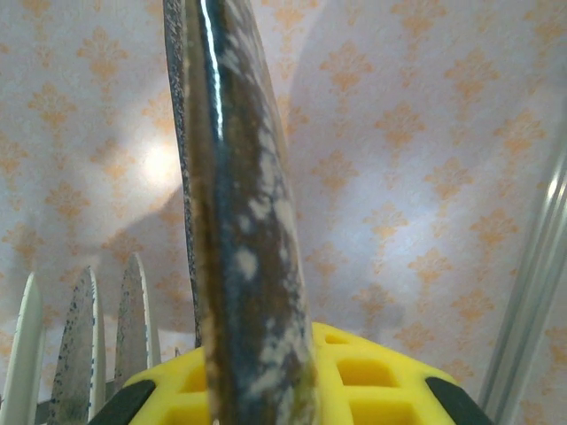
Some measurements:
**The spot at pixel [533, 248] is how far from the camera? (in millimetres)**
449 millimetres

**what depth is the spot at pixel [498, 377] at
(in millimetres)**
502 millimetres

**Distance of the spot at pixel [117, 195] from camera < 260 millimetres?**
no

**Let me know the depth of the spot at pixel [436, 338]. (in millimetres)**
514 millimetres

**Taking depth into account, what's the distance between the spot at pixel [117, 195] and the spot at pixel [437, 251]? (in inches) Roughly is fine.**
17 inches

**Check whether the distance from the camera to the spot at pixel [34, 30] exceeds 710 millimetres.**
no

